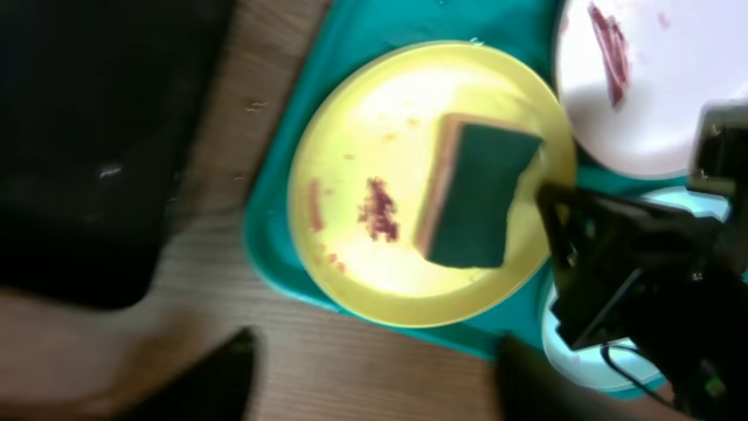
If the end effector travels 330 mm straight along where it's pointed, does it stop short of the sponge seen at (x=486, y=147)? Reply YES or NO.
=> NO
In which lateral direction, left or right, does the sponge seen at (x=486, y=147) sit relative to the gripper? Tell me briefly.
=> Horizontally, the sponge seen at (x=486, y=147) is offset from the gripper to the right.
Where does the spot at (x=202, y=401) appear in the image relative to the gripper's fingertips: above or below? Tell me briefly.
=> The spot at (x=202, y=401) appears below the gripper's fingertips in the image.
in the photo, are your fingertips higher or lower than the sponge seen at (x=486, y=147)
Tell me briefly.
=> The fingertips are lower in the photo.
